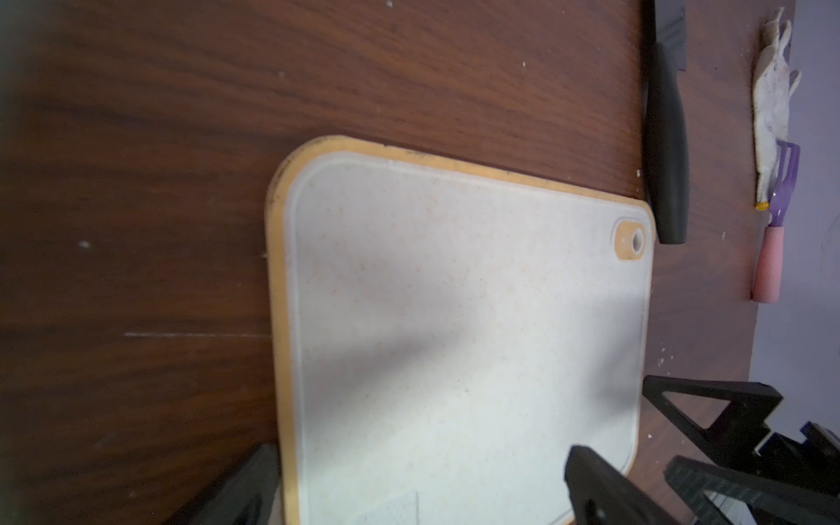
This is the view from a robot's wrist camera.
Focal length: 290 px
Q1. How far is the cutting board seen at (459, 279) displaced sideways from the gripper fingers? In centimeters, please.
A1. right: 1.7

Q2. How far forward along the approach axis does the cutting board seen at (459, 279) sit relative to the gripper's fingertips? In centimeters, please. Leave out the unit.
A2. 5.1

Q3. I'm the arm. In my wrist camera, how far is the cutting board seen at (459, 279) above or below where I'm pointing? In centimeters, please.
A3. up: 3.1

